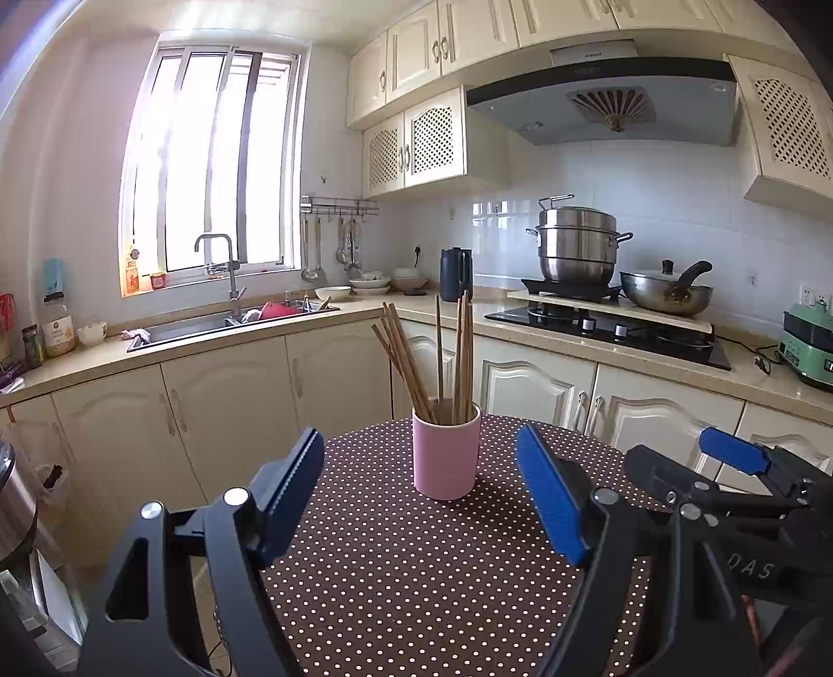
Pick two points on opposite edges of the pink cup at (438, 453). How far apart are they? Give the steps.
Physical size ≈ 7.9 cm
Edge pixels: (413, 454), (478, 452)
Size in the image = √((478 - 413)² + (454 - 452)²) = 65 px
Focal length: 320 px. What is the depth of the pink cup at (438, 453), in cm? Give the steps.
Depth = focal length · physical size / size in the image = 320 · 7.9 / 65 = 38.9 cm
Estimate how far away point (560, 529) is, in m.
0.073
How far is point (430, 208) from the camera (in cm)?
176.2
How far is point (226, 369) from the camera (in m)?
0.870
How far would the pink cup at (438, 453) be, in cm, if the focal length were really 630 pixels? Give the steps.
Depth = focal length · physical size / size in the image = 630 · 7.9 / 65 = 76.6 cm
